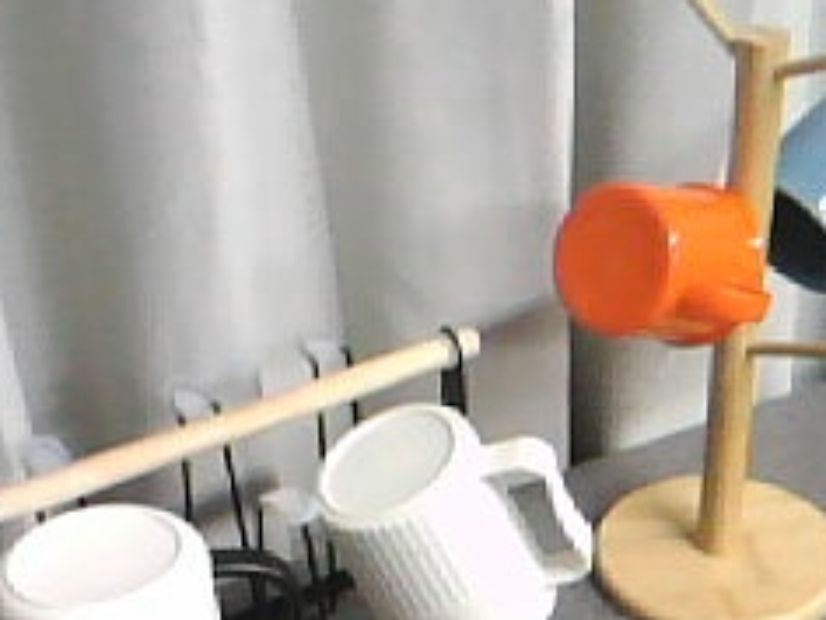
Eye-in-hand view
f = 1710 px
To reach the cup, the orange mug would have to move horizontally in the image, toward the left.
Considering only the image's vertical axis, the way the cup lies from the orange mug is down.
